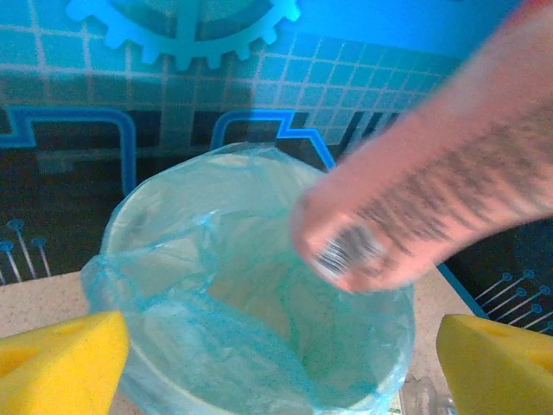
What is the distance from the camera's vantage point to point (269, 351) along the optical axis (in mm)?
242

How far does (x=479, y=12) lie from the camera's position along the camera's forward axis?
1.620 feet

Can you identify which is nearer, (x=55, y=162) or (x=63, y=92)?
(x=63, y=92)

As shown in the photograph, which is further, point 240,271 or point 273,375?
point 240,271

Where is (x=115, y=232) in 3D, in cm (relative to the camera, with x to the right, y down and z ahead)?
(-12.4, 1.9, 25.8)

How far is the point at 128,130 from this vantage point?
39.8cm

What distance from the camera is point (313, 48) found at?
425 millimetres

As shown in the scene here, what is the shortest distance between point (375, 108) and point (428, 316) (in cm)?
42.7

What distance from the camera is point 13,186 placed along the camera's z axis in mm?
387

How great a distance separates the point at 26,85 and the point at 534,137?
0.398 metres

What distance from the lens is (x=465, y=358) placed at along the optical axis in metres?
0.080

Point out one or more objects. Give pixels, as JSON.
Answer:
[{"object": "light-blue bag", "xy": [216, 259]}]

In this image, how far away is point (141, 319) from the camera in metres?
0.217

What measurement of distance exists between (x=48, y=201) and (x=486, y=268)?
0.817m

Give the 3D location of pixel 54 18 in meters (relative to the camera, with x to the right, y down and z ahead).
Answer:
(-0.195, -0.165, 0.292)

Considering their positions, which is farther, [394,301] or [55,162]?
[55,162]

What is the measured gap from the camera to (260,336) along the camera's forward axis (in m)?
0.248

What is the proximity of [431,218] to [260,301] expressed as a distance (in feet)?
0.946
